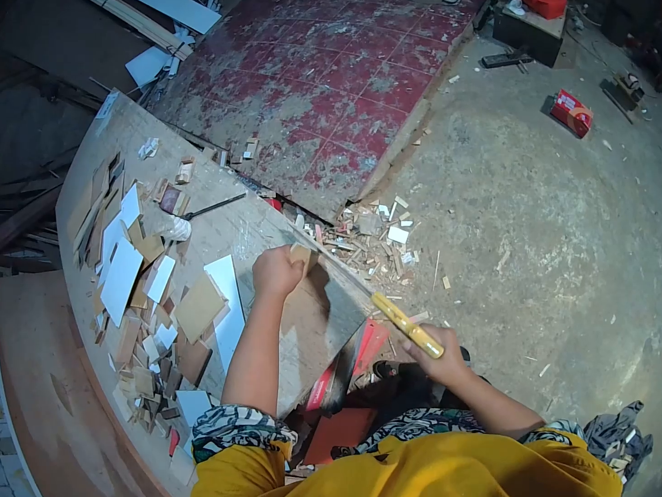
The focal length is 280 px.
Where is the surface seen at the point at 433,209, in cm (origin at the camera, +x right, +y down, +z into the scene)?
(47.7, -18.5, 123.5)

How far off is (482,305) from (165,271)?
49.04 inches

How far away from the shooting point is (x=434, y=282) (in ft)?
3.920

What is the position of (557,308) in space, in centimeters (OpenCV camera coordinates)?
(104.8, 26.7, 95.8)

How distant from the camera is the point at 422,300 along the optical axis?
120.5 cm

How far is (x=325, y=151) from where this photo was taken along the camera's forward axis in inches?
52.80

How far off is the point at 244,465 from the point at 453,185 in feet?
4.313

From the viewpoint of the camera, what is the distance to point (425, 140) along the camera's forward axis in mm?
1296

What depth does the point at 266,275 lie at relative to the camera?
0.467 m

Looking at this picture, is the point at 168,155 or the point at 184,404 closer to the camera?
the point at 184,404

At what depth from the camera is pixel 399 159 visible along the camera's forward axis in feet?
4.299

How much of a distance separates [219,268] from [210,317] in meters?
0.132

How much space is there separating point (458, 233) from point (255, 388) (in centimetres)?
111.4

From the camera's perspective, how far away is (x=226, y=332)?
0.650 m

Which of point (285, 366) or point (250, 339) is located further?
point (285, 366)

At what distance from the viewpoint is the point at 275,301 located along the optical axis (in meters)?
0.446

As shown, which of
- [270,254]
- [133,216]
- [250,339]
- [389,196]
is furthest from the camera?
[389,196]

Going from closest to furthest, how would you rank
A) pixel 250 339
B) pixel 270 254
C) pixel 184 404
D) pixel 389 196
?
pixel 250 339
pixel 270 254
pixel 184 404
pixel 389 196

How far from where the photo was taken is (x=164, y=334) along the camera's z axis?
0.713 meters

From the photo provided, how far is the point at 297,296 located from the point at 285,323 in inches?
2.63

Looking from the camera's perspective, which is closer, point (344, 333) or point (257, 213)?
point (344, 333)

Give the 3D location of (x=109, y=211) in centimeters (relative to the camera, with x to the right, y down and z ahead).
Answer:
(-97.4, -17.0, 94.0)

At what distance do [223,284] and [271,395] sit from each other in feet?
1.280
